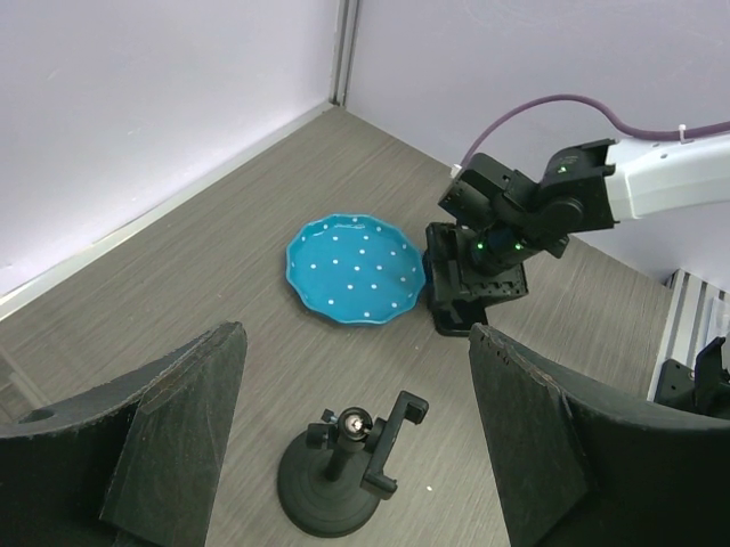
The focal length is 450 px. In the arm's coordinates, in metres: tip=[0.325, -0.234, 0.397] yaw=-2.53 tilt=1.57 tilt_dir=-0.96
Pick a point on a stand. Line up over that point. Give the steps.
Stand: at (348, 473)
Spot straight below the gripper: (309, 534)
Offset right in the image ~ 0.036 m
Offset up in the image ~ 0.055 m
Image right, in the arm's axes = (cos(yaw), sin(yaw)) = (cos(-2.53), sin(-2.53)) = (-0.819, -0.574)
Image up, in the arm's axes = (-sin(yaw), cos(yaw)) = (0.574, -0.819)
Move = offset right * image right + offset up * image up = 0.036 * (-0.819, -0.574) + 0.055 * (0.574, -0.819) = (0.002, -0.066) m
Target = tip + move = (0.325, -0.234) + (0.002, -0.066) = (0.327, -0.300) m
Length of the move = sqrt(0.002**2 + (-0.066)**2) = 0.066 m
Lined up before the move (within 0.02 m)? 0.066 >= 0.02, so no
